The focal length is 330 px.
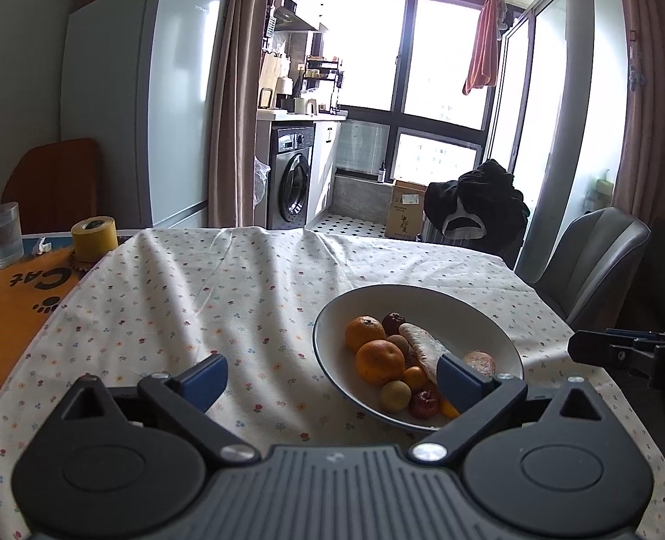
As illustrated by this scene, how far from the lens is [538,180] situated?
4.661 feet

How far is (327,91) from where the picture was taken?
8.422ft

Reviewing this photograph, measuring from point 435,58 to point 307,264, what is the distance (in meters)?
2.693

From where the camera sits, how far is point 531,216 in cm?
128.8

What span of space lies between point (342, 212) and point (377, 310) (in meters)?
2.722

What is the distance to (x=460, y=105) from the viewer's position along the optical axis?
7.922 feet

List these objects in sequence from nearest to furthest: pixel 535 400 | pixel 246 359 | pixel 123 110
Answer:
pixel 535 400 < pixel 246 359 < pixel 123 110

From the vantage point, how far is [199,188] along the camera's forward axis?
1.157 metres

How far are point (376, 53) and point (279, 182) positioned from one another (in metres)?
1.723

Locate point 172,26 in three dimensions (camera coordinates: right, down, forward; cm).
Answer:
(-49.1, -75.7, 71.1)

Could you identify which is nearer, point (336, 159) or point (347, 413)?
point (347, 413)

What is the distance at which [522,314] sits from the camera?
0.428m

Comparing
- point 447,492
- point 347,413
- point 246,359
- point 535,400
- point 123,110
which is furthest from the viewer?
point 123,110

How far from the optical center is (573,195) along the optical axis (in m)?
1.080

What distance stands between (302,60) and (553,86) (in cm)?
211.5

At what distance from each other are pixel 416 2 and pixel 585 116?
207.3 cm

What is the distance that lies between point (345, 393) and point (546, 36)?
6.985ft

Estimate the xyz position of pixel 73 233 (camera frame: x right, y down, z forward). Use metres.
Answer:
(-0.410, -0.061, 0.398)

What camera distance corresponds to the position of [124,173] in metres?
0.859

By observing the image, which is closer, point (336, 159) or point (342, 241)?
point (342, 241)

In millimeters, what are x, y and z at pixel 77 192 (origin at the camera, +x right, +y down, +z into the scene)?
(-803, -252, 780)

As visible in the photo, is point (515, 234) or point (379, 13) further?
point (379, 13)

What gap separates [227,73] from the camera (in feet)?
3.400
